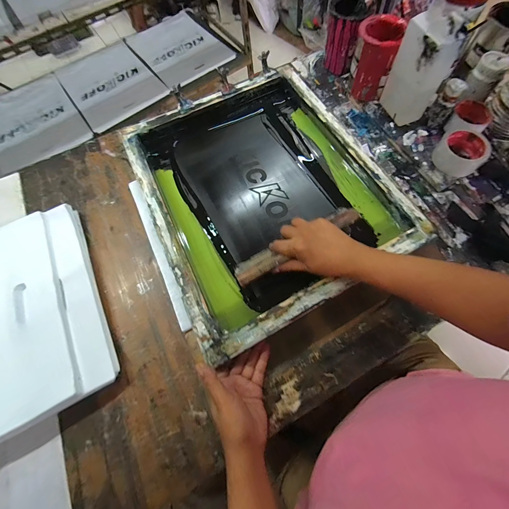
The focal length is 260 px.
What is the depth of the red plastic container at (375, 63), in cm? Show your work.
Endpoints: (387, 13), (357, 102)
Real size ≈ 22.4 cm
Size in the image = √((387 − 357)² + (102 − 13)²) = 94 px
Depth = focal length × real size / size in the image = 260 × 22.4 / 94 = 62.0 cm
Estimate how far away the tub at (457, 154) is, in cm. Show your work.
Endpoints: (431, 154), (491, 154)
Real size ≈ 12.7 cm
Size in the image = 491 − 431 = 60 px
Depth = focal length × real size / size in the image = 260 × 12.7 / 60 = 55.0 cm
